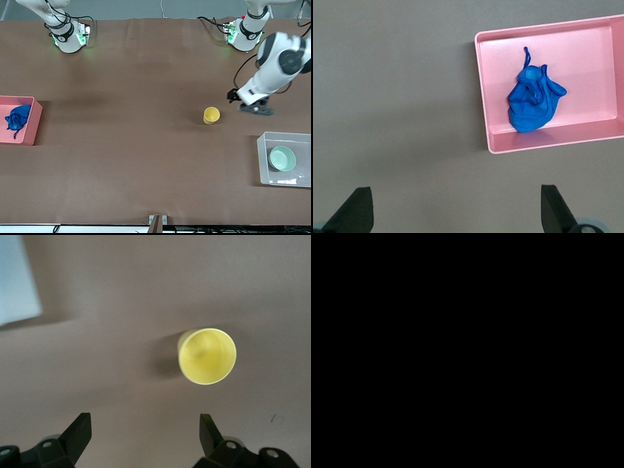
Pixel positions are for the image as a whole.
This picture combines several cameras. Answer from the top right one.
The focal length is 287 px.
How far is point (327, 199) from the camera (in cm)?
68.3
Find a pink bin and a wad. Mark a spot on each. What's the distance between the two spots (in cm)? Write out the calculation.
Pink bin: pixel (562, 36), depth: about 63.5 cm
Wad: pixel (533, 99), depth: about 61.1 cm
Offset across the image: about 15.5 cm
Depth offset = 63.5 - 61.1 = 2.4 cm
Total distance = sqrt(offset across the image^2 + depth offset^2) = sqrt(15.5^2 + 2.4^2) = 15.7 cm
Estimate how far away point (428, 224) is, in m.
0.692
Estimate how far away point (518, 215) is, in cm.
69.1
